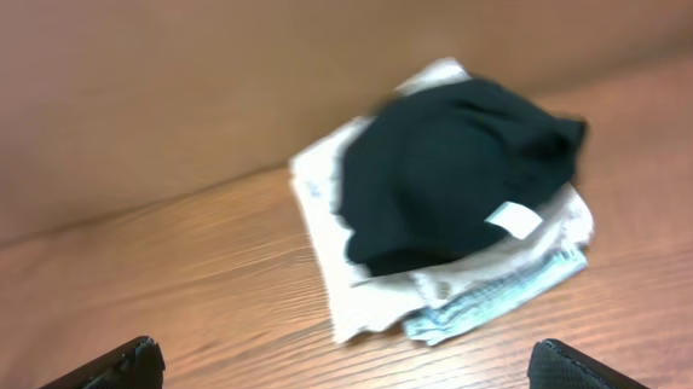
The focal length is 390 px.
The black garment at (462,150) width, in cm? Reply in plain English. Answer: In reality, the black garment at (462,150) is 21.9 centimeters wide.
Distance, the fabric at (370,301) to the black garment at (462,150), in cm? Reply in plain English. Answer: The fabric at (370,301) and the black garment at (462,150) sit about 17.6 centimeters from each other.
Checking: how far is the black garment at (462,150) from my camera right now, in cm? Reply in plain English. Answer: The camera is separated from the black garment at (462,150) by 35.7 centimeters.
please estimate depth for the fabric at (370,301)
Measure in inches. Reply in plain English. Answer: The range from the camera to the fabric at (370,301) is 16.0 inches.
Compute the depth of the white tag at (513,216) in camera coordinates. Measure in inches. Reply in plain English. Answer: The z-distance from the camera to the white tag at (513,216) is 13.1 inches.
